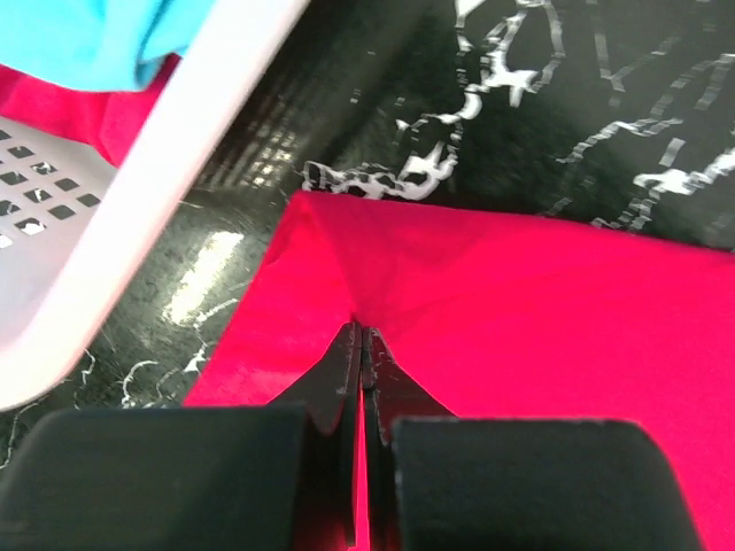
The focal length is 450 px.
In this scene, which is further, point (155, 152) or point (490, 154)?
point (490, 154)

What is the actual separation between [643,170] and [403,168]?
0.10 metres

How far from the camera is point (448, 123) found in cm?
18.6

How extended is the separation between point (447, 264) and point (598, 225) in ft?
0.23

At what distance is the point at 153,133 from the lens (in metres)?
0.09

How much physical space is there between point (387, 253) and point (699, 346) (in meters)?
0.15

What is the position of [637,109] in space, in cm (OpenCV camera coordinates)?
(11.0, -6.9, 18.1)

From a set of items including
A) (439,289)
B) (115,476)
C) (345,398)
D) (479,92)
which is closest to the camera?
(115,476)

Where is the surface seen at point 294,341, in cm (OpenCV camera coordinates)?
(-3.7, 3.0, 22.0)

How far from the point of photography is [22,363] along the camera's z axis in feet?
0.36

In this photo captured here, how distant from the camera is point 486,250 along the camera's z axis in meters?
0.20

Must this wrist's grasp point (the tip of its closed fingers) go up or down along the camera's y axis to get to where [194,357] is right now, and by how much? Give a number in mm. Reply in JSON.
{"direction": "down", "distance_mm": 20}

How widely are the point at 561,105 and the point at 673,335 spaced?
0.393 ft

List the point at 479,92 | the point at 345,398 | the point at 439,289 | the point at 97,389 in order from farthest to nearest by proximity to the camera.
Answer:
the point at 97,389 > the point at 439,289 > the point at 479,92 > the point at 345,398

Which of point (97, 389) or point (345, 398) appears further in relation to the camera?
point (97, 389)

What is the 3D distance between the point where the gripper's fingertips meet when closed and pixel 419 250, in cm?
6.6

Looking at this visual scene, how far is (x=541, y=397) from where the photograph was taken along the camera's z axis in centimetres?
21.7

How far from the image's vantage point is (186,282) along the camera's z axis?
214mm

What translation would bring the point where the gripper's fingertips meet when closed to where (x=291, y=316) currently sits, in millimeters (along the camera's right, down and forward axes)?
(-36, -2, 69)

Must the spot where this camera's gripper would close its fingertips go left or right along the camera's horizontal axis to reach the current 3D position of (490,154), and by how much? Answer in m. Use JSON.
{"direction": "right", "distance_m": 0.053}

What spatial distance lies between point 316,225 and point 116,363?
5.13 inches

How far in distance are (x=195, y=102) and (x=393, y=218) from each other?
12.1 centimetres

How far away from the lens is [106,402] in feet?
0.78

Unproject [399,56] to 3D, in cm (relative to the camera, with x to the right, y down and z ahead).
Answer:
(1.2, -9.0, 17.9)

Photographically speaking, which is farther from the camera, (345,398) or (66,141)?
(66,141)

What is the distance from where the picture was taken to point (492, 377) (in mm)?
214

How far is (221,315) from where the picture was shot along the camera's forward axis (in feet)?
0.72
